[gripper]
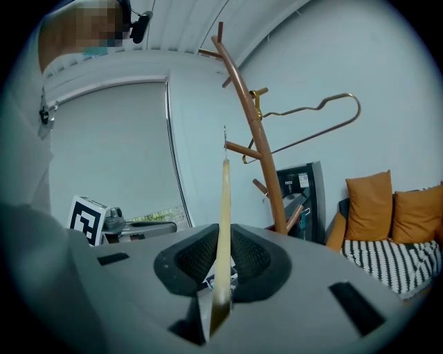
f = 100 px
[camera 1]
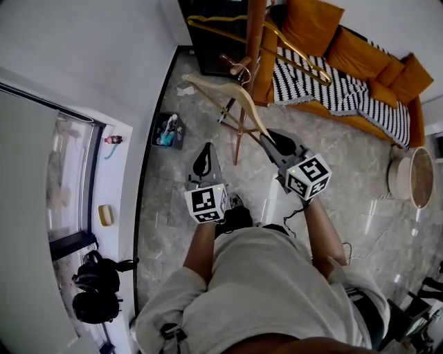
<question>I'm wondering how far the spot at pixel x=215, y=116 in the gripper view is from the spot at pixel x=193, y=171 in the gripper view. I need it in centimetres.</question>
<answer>69.7 cm</answer>
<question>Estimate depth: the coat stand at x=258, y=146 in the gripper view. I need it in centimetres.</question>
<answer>23.8 cm</answer>
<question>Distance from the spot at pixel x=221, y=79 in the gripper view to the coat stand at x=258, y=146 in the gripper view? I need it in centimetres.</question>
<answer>171.4 cm</answer>
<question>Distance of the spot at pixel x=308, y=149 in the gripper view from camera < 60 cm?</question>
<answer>No</answer>
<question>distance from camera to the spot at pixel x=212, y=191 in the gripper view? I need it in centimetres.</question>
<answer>97.6 cm</answer>
